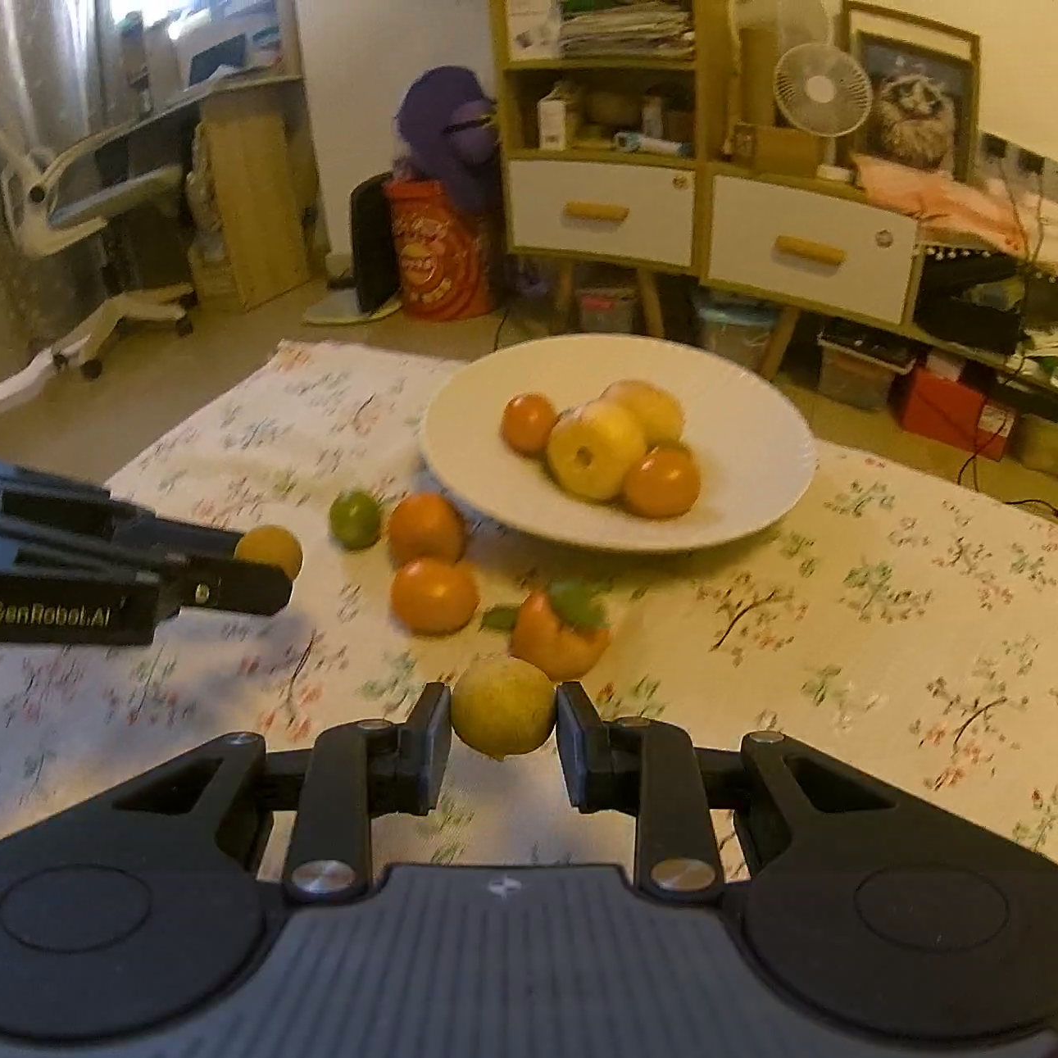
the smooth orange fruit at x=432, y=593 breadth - 0.039 m
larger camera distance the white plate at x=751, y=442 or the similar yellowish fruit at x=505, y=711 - the white plate
